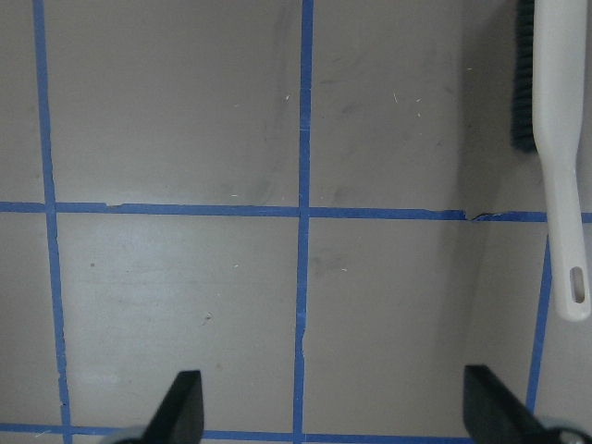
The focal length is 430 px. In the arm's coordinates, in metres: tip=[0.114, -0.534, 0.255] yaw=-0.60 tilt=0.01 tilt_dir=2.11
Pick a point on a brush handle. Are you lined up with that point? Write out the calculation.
Brush handle: at (564, 216)
Going straight down, the gripper lands at: (315, 256)
Gap right in the picture ~ 0.195 m
Gap up in the picture ~ 0.040 m
Picture right, in the arm's axes = (cos(yaw), sin(yaw)) = (cos(-0.60), sin(-0.60)) = (0.825, -0.565)
Picture up, in the arm's axes = (-sin(yaw), cos(yaw)) = (0.565, 0.825)
Move = gap right * picture right + gap up * picture up = 0.195 * (0.825, -0.565) + 0.040 * (0.565, 0.825) = (0.183, -0.077) m
New position = tip + move = (0.114, -0.534) + (0.183, -0.077) = (0.297, -0.611) m
Length of the move = sqrt(0.183**2 + (-0.077)**2) = 0.199 m
Lined up (within 0.02 m)? 0.199 >= 0.02, so no
